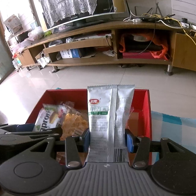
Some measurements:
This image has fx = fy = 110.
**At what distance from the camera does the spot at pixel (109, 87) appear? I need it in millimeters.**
It's 145 mm away.

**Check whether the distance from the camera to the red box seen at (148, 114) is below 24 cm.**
Yes.

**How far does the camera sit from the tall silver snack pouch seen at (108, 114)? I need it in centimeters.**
It's 12.9 cm away.

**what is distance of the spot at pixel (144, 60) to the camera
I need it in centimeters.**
Somewhere near 69.9 cm.

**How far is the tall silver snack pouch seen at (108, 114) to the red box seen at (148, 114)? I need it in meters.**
That's roughly 0.095 m.

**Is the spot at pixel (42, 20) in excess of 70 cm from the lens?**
Yes.

